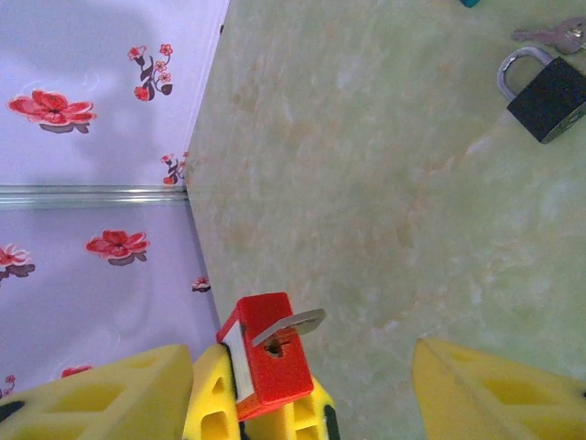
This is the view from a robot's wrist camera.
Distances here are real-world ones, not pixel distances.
Distance from the spot at pixel column 146, row 343 to the spot at pixel column 408, row 162? A rough figure will do.

Approximately 59 cm.

Distance from the spot at pixel column 362, row 368 to the spot at pixel column 114, row 387? A rough figure will do.

Approximately 29 cm.

Distance from the spot at pixel column 156, row 146 to the spot at pixel column 505, row 129? A rough figure will do.

Approximately 67 cm.

What distance is the spot at pixel column 156, row 146 from the camera at? A rough figure will do.

The spot at pixel column 156, row 146 sits about 72 cm away.

Estimate the distance between the camera and the spot at pixel column 114, row 387. A rough figure will do.

Around 7 cm.

Give the range difference of the spot at pixel column 146, row 343 relative to the spot at pixel column 505, row 129. A rough figure will do.

Looks like 45 cm.

